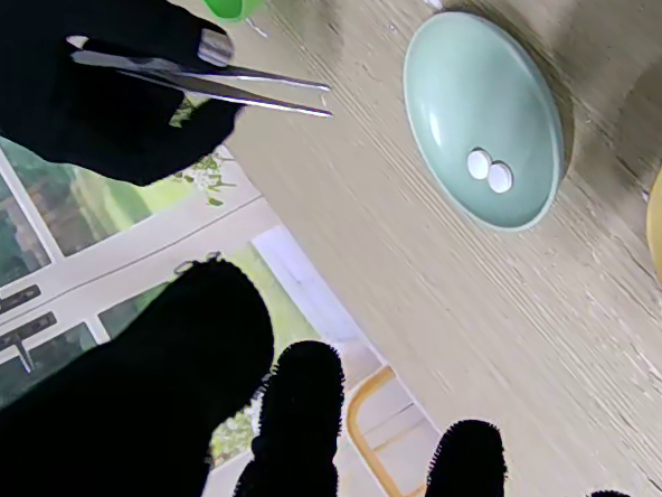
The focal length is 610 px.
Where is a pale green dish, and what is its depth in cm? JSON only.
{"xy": [480, 100], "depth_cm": 25.0}
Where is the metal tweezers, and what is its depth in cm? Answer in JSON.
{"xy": [147, 68], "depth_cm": 24.2}
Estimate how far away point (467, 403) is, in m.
0.394
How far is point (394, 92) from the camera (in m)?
0.298
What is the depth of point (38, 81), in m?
0.229
